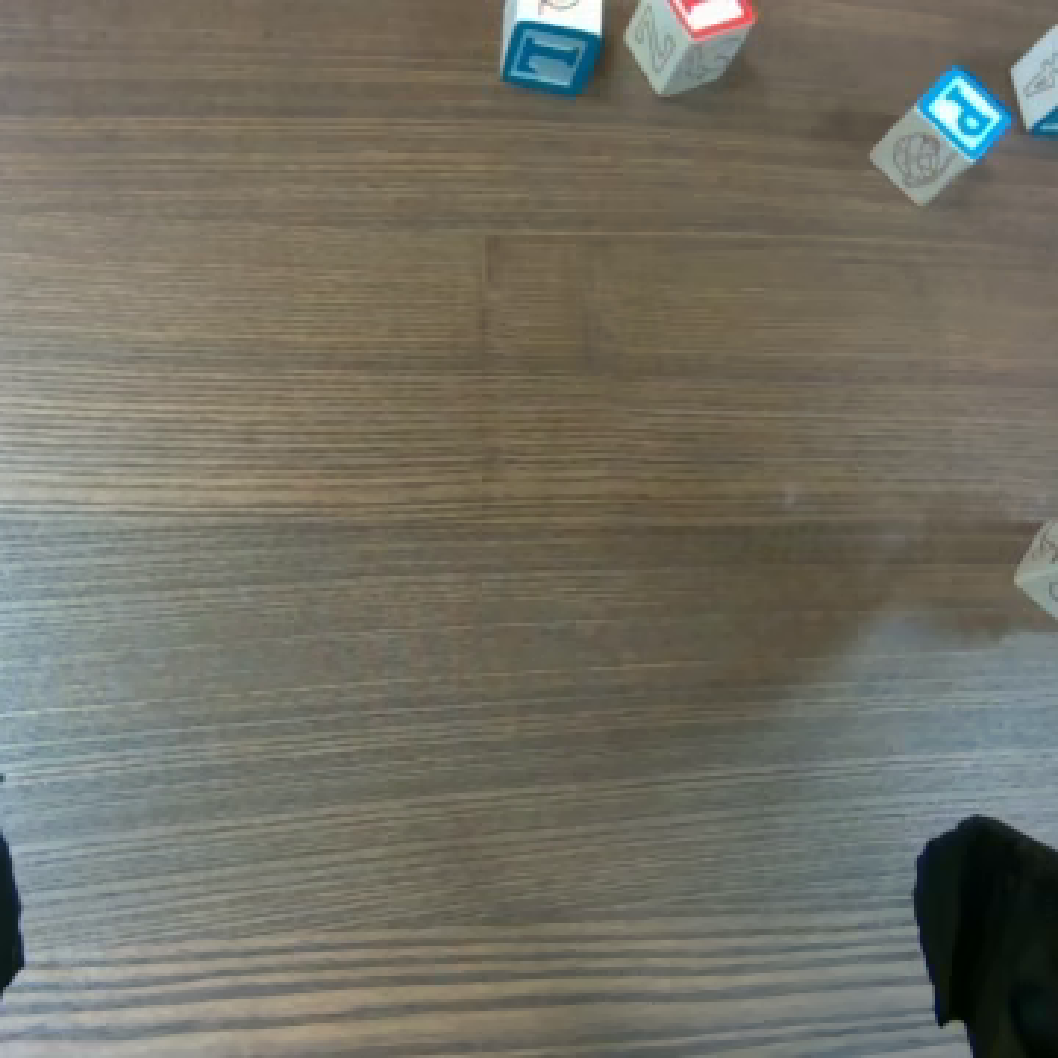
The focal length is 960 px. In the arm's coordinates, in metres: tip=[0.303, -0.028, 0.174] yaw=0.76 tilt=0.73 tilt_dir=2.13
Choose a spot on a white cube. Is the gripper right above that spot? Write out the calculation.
White cube: pixel (680, 63)
Going straight down, the gripper lands at: (360, 813)
Gap right in the picture ≈ 0.100 m
Gap up in the picture ≈ 0.259 m
Picture right, in the arm's axes = (cos(yaw), sin(yaw)) = (cos(0.76), sin(0.76)) = (0.725, 0.689)
Picture up, in the arm's axes = (-sin(yaw), cos(yaw)) = (-0.689, 0.725)
Move = gap right × picture right + gap up × picture up = 0.100 × (0.725, 0.689) + 0.259 × (-0.689, 0.725) = (-0.106, 0.257) m
Target = tip + move = (0.303, -0.028) + (-0.106, 0.257) = (0.197, 0.229) m
Length of the move = √((-0.106)² + 0.257²) = 0.278 m
Lined up (within 0.02 m)? 0.278 ≥ 0.02, so no
